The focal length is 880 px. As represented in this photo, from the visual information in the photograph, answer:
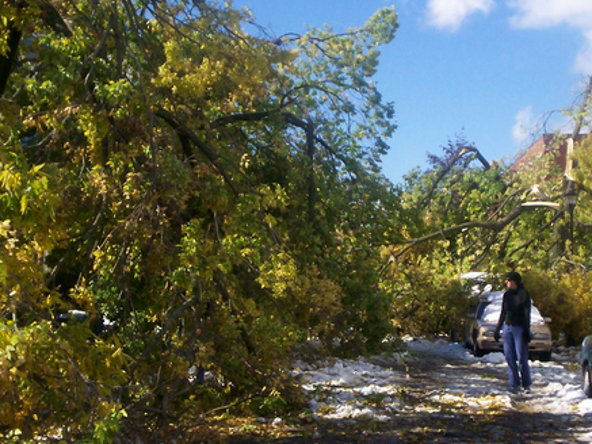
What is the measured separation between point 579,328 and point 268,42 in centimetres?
1469

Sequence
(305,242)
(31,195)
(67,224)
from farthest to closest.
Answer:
(305,242) > (67,224) > (31,195)

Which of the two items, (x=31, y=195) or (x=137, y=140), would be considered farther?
(x=137, y=140)

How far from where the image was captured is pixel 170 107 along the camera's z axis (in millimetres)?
10513

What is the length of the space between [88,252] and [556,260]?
17.5m

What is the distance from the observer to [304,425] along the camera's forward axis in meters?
11.1

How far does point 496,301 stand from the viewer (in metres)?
22.4

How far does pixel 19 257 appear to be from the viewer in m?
6.61

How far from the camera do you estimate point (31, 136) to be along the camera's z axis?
32.5 ft

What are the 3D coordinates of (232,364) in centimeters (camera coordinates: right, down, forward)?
(-78, 177, 1102)

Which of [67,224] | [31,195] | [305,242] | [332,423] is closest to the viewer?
[31,195]

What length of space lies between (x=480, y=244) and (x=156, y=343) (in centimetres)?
1861

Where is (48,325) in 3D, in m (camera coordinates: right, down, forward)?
(-1.71, 0.72, 6.27)

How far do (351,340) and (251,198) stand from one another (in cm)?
654

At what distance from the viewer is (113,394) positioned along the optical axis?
7717 mm

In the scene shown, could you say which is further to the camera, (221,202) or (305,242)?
(305,242)

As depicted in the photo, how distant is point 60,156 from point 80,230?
93 centimetres

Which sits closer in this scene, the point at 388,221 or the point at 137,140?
the point at 137,140

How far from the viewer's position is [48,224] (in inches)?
265

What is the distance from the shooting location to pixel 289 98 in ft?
51.7

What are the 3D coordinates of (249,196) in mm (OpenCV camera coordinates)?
(-510, -280, 9988)

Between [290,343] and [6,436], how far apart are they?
16.1 ft

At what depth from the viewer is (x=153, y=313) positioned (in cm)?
1004
